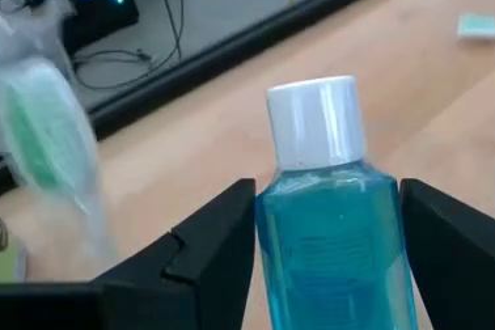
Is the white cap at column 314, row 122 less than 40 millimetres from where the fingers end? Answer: Yes
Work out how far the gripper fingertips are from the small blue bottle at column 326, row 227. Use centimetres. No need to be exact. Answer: 2 centimetres
